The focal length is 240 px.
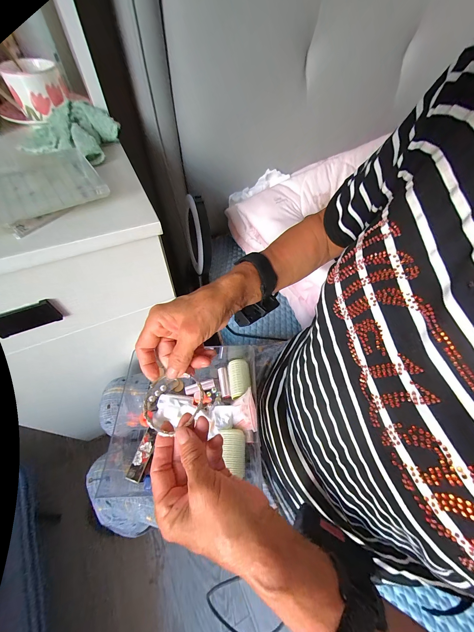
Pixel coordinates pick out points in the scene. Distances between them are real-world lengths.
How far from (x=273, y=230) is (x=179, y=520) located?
0.528 meters

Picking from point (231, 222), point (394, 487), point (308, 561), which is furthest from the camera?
point (231, 222)

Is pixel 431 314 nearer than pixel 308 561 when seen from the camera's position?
Yes

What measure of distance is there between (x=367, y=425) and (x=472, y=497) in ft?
0.167

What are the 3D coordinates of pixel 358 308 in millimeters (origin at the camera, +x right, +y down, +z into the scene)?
(85, -5, 166)

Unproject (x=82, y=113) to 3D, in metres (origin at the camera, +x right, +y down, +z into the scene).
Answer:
(-0.231, -0.302, 0.356)

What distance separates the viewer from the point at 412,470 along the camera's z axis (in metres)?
0.123

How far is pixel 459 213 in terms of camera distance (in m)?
0.138

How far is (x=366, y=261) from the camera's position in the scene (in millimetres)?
170

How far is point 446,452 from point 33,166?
0.466 m

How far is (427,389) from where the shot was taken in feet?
0.433

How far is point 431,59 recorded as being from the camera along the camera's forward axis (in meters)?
0.615

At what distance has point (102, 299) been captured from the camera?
0.344 metres

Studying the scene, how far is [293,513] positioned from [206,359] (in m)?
0.248

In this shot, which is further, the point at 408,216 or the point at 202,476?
the point at 202,476

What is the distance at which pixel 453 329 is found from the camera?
0.129 m

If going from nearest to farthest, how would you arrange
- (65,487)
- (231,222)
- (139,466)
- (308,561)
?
1. (308,561)
2. (139,466)
3. (231,222)
4. (65,487)

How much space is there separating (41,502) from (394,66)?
1497 mm

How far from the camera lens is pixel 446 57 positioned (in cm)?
62.4

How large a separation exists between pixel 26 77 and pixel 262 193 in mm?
433

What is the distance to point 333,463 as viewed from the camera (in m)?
0.207

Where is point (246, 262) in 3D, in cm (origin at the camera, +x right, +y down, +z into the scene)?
(1.2, -6.6, 29.4)

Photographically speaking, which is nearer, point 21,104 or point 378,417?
point 378,417
